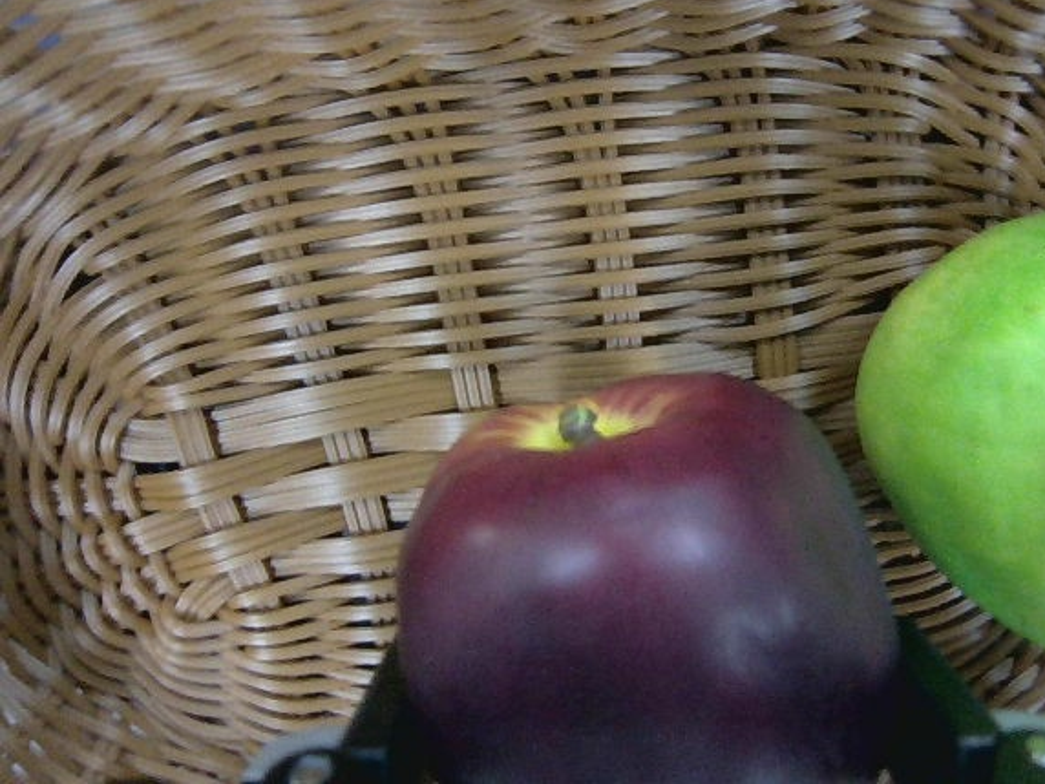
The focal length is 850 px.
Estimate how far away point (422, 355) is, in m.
0.184
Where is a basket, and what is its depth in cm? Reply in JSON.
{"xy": [362, 180], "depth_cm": 17.7}
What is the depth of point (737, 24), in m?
0.173
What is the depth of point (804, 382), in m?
0.191
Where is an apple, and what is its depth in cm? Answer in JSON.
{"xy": [643, 600], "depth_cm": 12.0}
